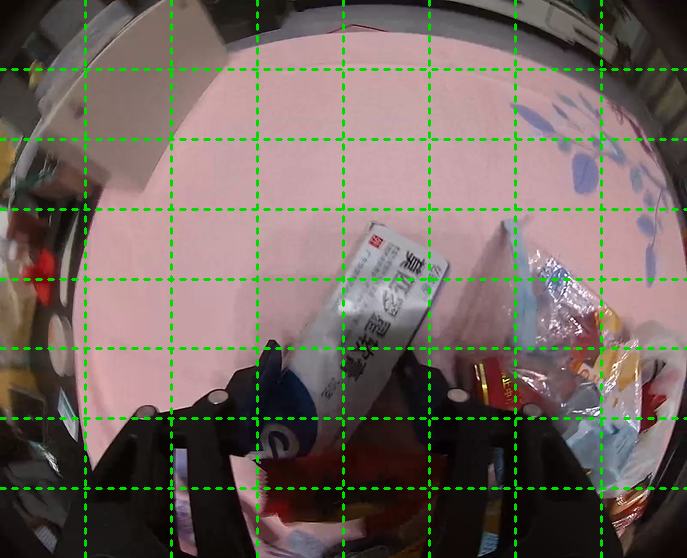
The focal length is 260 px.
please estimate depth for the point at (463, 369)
about 11.8 centimeters

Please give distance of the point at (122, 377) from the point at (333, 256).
about 18.6 centimeters

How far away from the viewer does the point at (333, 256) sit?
about 13.8 centimeters

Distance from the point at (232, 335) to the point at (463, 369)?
about 12.5 centimeters

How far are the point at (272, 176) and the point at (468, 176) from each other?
about 12.1 centimeters

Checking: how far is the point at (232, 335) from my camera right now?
about 13.7 centimeters

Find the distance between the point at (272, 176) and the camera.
about 15.3 centimeters

